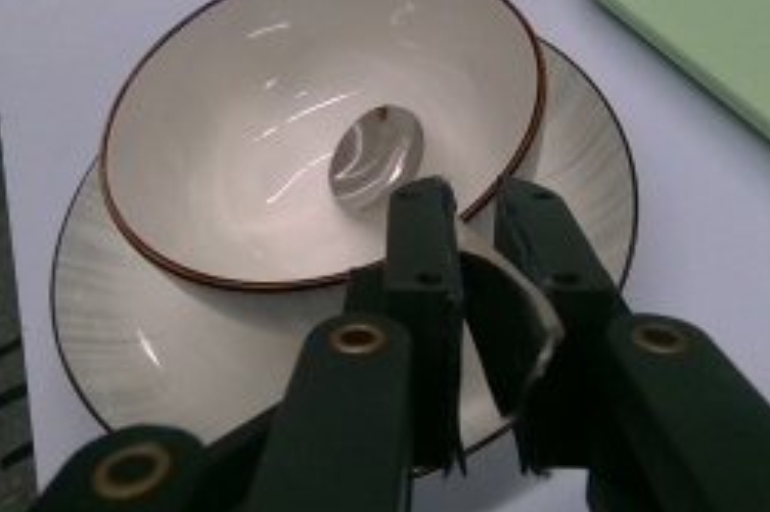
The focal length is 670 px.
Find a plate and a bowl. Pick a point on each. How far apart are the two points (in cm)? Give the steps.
Plate: at (179, 347), depth ≈ 19.6 cm
Bowl: at (351, 35), depth ≈ 20.8 cm
Difference across the image ≈ 10.7 cm
Depth difference = 20.8 - 19.6 = 1.2 cm
Distance = sqrt(difference across the image^2 + depth difference^2) = sqrt(10.7^2 + 1.2^2) = 10.8 cm
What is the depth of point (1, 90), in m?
0.319
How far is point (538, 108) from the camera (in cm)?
15.6
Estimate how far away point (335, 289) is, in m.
0.132
